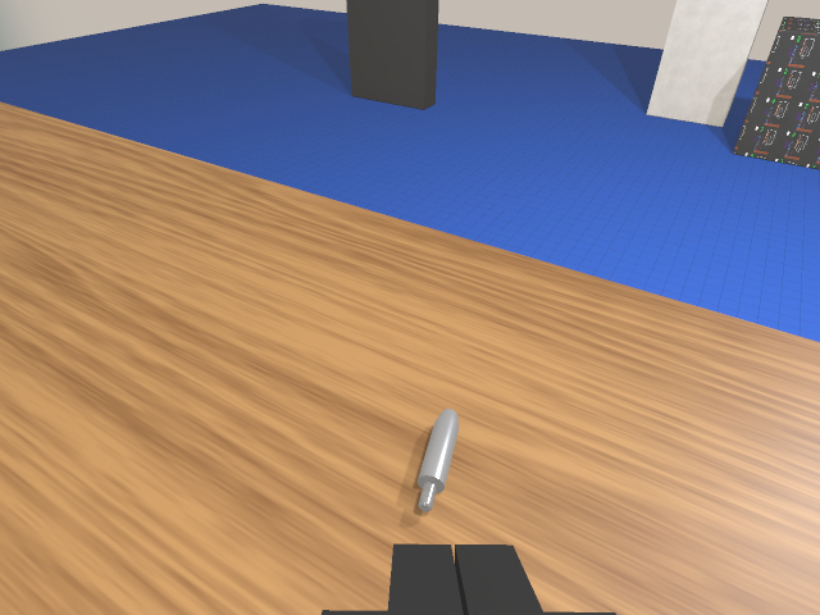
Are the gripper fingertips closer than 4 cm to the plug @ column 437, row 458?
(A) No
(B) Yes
(A)

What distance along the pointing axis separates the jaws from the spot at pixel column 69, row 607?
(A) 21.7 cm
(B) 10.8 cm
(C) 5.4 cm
(C)

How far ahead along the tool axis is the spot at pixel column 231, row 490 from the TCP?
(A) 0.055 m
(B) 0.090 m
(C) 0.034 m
(B)

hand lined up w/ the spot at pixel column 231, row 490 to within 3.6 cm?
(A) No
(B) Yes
(A)

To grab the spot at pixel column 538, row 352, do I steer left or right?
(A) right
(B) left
(A)

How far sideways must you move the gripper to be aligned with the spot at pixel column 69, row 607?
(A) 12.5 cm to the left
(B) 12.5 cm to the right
(A)

